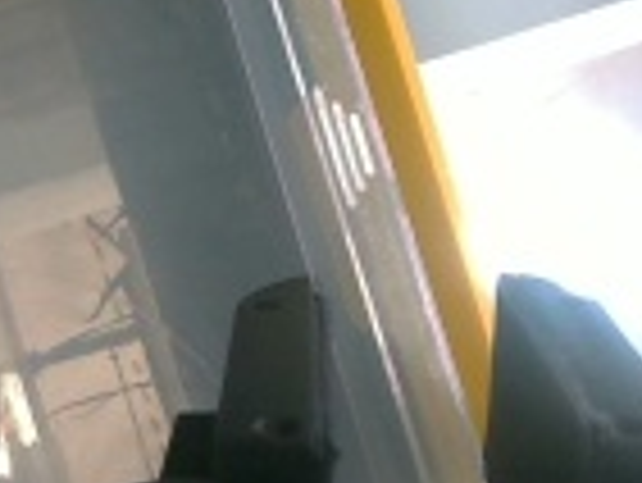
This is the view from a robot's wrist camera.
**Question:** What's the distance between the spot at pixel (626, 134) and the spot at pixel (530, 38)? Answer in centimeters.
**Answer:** Just about 22.8 centimeters.

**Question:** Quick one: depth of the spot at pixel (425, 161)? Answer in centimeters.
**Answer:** Somewhere near 16.4 centimeters.

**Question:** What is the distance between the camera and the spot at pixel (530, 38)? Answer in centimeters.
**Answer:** It's roughly 169.1 centimeters from the lens.

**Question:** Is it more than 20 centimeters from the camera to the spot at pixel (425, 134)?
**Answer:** No

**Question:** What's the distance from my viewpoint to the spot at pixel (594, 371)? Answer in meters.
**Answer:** I'd estimate 0.080 meters.

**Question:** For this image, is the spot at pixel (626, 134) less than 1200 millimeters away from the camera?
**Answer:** No

